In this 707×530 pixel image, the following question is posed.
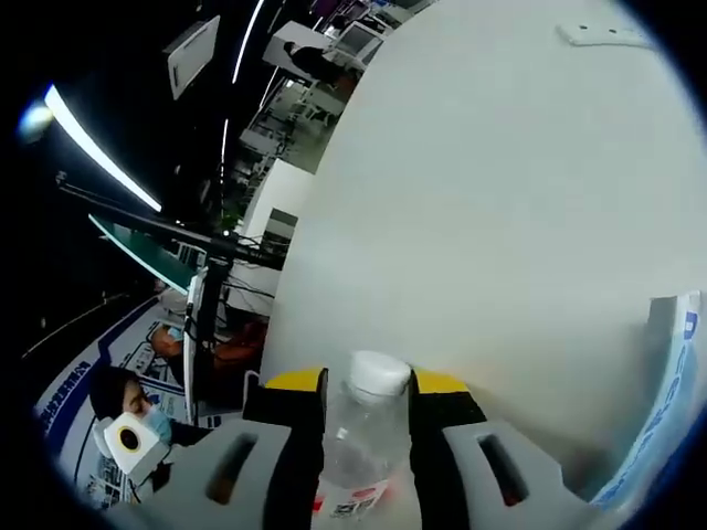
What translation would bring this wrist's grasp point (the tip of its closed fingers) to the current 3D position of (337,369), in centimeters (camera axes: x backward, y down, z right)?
(-6.1, 3.2, -3.5)

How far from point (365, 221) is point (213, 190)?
17.651 ft

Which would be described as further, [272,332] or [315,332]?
[272,332]

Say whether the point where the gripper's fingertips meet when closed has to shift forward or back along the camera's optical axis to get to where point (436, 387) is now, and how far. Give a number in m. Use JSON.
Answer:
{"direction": "back", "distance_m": 0.040}

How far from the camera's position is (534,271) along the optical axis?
0.088 metres

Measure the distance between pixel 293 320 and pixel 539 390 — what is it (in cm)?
29.0

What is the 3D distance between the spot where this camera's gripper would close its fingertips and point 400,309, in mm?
39

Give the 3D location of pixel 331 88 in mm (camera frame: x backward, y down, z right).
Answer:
(-2831, -2831, -521)

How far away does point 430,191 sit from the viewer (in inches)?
6.29

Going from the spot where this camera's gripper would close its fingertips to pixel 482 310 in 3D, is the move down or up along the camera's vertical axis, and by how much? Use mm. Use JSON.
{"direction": "up", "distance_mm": 34}

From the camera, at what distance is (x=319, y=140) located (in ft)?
12.040

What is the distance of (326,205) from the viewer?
0.321 m

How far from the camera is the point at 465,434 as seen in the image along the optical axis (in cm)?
5.3

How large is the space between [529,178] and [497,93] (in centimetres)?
9.3

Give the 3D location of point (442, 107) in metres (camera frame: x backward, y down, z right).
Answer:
(-0.172, -0.152, 0.073)

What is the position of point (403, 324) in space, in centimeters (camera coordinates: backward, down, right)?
(-14.6, 3.6, 2.5)

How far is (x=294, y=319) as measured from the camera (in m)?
0.297

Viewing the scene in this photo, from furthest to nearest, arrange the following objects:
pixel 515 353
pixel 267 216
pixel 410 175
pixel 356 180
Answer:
pixel 267 216
pixel 356 180
pixel 410 175
pixel 515 353

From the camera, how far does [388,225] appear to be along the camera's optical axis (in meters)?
0.190

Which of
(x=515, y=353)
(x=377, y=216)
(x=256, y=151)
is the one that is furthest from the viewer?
(x=256, y=151)

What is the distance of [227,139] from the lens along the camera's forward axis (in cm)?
376.1

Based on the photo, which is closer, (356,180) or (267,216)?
(356,180)

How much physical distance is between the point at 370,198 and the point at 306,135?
470.9cm

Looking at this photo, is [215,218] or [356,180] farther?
[215,218]

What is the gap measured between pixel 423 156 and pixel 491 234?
0.335ft

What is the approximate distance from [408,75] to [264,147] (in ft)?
16.728

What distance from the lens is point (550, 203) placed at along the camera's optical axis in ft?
0.281
